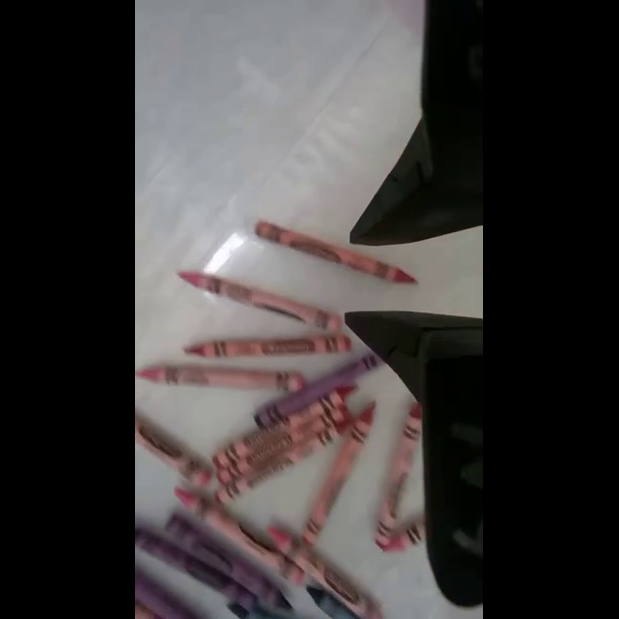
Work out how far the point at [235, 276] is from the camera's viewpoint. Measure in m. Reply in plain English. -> Measured from the camera, the point at [235, 276] is 0.173 metres away.
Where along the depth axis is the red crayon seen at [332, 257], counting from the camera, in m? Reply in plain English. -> The range from the camera to the red crayon seen at [332, 257] is 0.170 metres.
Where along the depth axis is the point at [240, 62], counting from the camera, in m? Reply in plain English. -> Measured from the camera, the point at [240, 62] is 0.161 metres away.
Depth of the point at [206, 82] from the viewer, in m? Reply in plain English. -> From where the picture was taken, the point at [206, 82] is about 0.162 metres away.
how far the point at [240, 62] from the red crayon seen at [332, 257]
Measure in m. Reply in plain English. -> The real-world distance between the point at [240, 62] and the red crayon seen at [332, 257] is approximately 0.112 metres.
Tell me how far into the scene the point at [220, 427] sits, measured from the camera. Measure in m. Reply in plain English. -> From where the picture was taken, the point at [220, 427] is about 0.182 metres away.
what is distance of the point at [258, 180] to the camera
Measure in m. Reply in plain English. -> The distance between the lens and the point at [258, 180] is 0.168 metres.
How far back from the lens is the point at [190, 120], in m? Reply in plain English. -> The camera is separated from the point at [190, 120] by 0.164 metres.
